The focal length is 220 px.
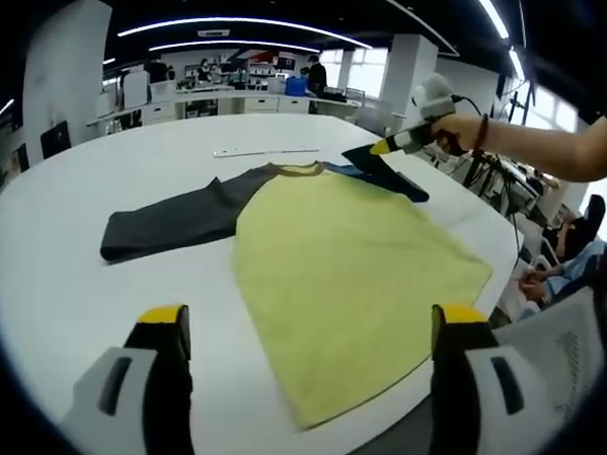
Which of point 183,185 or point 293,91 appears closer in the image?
point 183,185

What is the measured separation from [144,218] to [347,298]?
305mm

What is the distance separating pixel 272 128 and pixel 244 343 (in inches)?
29.68

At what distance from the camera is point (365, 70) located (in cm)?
450.8

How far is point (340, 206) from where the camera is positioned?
34.8 centimetres

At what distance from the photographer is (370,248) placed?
27.7 centimetres

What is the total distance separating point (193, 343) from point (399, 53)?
5.094m

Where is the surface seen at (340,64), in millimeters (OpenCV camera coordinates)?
(1138, -5034, 5129)

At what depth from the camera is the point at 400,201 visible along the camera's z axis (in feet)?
1.281

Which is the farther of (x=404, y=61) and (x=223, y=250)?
(x=404, y=61)

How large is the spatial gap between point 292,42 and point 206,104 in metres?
3.645

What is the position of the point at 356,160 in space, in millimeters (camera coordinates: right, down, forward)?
(108, -137, 415)

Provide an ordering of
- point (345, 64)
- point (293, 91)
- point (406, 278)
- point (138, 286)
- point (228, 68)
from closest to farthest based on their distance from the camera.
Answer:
point (138, 286)
point (406, 278)
point (293, 91)
point (228, 68)
point (345, 64)

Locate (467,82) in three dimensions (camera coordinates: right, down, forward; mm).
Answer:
(3584, -3118, 2769)

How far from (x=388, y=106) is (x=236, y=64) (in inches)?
170.03

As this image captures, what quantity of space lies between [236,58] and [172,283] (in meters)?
6.454

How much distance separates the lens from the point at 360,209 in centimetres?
35.0

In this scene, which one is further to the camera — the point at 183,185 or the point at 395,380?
the point at 183,185

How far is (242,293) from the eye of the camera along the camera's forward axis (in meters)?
0.206

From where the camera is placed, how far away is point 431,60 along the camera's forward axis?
9.173 ft

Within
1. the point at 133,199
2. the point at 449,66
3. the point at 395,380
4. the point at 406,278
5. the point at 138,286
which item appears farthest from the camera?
the point at 449,66

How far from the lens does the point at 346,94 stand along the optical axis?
13.119 feet

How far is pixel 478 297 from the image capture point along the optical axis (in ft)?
0.724
